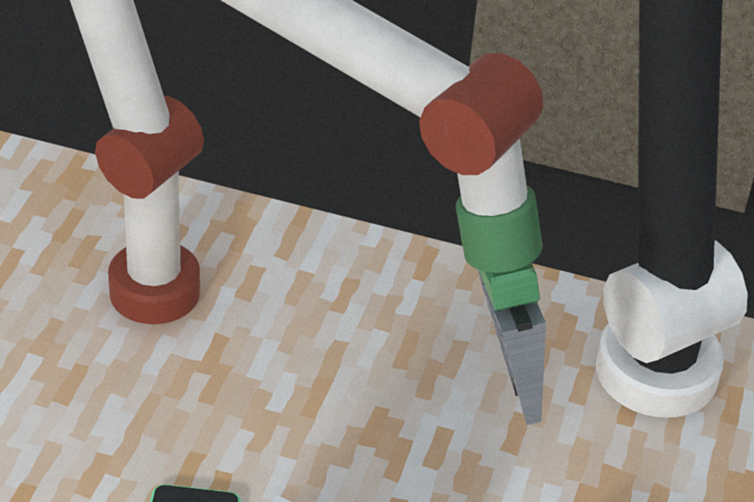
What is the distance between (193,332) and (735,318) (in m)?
0.469

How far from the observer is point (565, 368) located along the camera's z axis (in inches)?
60.75

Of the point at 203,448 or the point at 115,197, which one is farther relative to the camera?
the point at 115,197

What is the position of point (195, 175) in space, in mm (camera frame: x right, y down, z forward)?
(-320, -134, 3097)

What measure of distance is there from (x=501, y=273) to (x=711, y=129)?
0.228 metres

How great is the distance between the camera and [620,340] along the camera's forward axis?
1.491 meters

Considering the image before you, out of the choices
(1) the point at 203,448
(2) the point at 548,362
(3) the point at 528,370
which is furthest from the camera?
(2) the point at 548,362

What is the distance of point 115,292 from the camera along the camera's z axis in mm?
1540

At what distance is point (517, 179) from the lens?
1.242 m

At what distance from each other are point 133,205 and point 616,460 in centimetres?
45.9

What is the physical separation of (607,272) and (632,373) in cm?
149.5

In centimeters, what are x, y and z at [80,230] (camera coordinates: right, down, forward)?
(-27.7, -1.9, 163.5)

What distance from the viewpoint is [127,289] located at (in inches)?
60.29

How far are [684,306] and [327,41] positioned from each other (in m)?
0.397

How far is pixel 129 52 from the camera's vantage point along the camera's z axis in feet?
4.568

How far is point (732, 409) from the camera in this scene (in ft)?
4.983

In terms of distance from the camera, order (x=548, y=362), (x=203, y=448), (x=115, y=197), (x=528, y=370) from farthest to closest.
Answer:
1. (x=115, y=197)
2. (x=548, y=362)
3. (x=203, y=448)
4. (x=528, y=370)

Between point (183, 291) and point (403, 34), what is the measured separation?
1.317ft

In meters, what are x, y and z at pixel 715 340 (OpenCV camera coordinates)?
(0.295, 0.078, 1.531)

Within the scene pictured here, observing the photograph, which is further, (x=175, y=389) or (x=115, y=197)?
(x=115, y=197)

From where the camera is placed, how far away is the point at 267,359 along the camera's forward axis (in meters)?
1.528

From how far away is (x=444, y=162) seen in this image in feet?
4.037

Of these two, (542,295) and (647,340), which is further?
(542,295)
